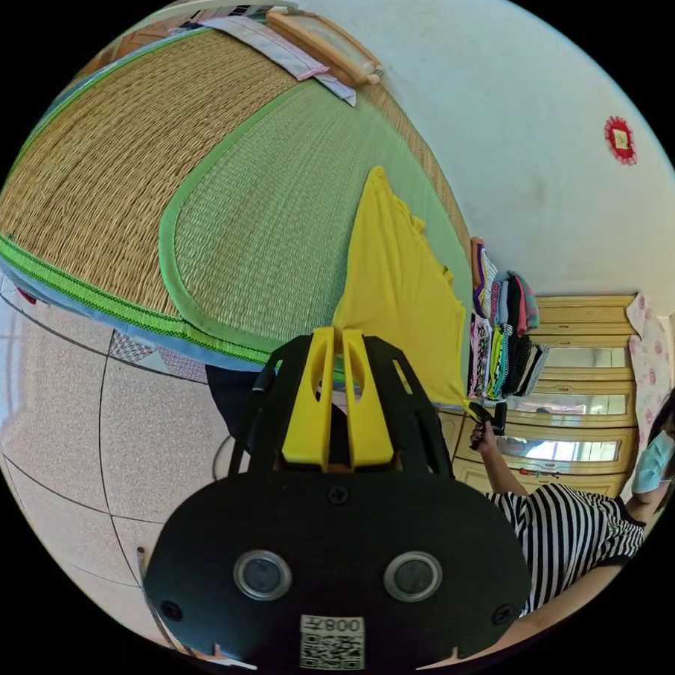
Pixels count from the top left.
what depth is pixel 496,312 at
(Unit: centimeters)
Answer:
135.3cm
the depth at pixel 468,386 in centimeters?
Answer:
102.7cm
How much distance separates the camera from pixel 403,330 in centimeters?
Answer:
43.7cm
How far into the scene is pixel 219,223, counting from the camera in centimeters?
Answer:
18.4cm
